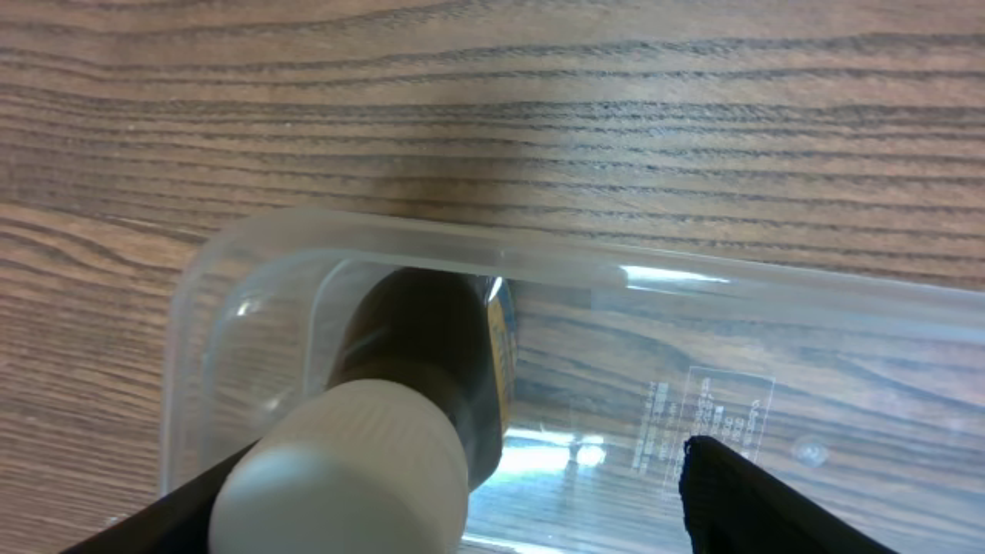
Is the white cap right of the gripper or left of it? left
